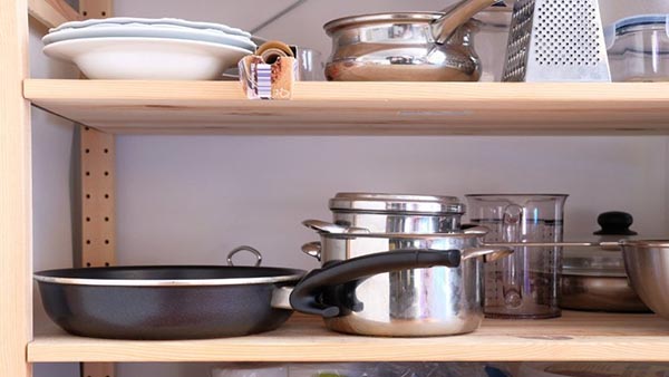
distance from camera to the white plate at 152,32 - 1.37 m
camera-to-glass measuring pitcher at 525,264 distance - 1.64 m
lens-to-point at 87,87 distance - 1.37 m
